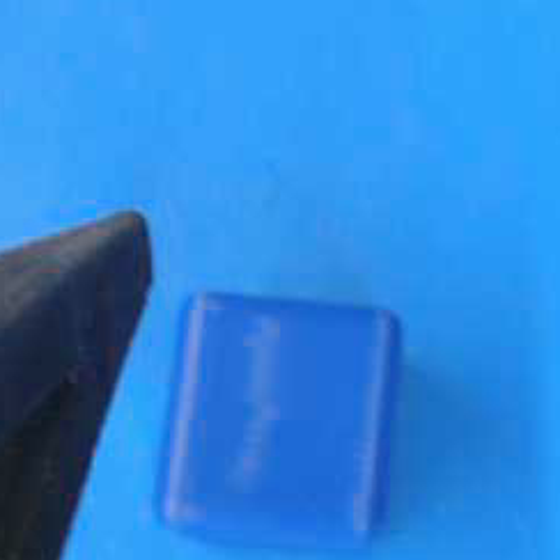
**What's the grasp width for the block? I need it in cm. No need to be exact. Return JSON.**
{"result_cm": 4}

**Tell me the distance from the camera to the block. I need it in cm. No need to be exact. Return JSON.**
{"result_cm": 26}

